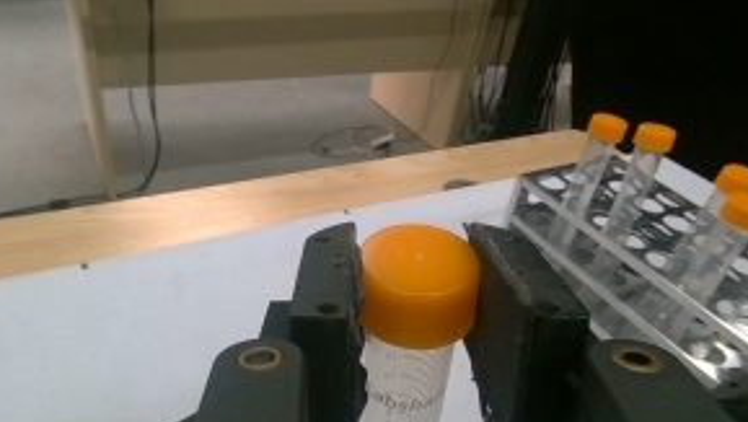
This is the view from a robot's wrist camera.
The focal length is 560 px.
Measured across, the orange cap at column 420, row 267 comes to 0.7 in.
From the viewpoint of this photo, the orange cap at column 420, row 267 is 3.4 in away.
